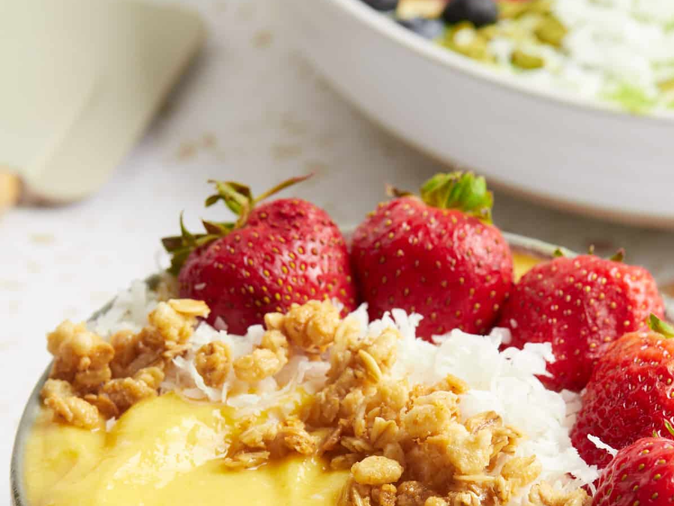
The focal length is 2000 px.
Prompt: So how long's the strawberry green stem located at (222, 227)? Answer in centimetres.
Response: approximately 3.5 cm

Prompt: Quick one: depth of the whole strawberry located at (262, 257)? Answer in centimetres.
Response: approximately 41.7 cm

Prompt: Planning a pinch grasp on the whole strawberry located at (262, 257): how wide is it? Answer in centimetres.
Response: approximately 3.7 cm

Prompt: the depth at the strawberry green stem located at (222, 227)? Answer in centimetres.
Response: approximately 43.0 cm

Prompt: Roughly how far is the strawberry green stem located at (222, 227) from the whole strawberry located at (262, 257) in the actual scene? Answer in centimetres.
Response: approximately 1.8 cm

